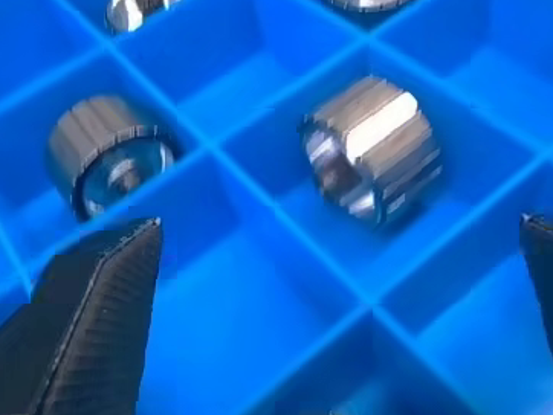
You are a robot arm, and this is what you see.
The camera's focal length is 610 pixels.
Q1. Estimate the camera's range to the spot at pixel [477, 341]. Give it in centimetres. Number only.
A1. 13.9

Q2. Looking at this photo, what's the depth of the spot at pixel [162, 206] in centimetres? Number only.
A2. 14.8

Q3. What's the range from the camera to the spot at pixel [361, 214] in centimetres? Number only.
A3. 15.7

Q4. Tell me which of the spot at pixel [257, 205] and the spot at pixel [393, 37] sits nearer to the lens.
A4. spot at pixel [257, 205]

Q5. Estimate the real-world distance between the spot at pixel [162, 206] and the spot at pixel [477, 341]. Give it in centimetres. Number only.
A5. 8.1

Q6. How far from the camera would you say the spot at pixel [130, 156] is in centimetres? Number only.
A6. 16.0

Q7. What distance separates the spot at pixel [353, 119] from the camera in centimetres? Number only.
A7. 14.4

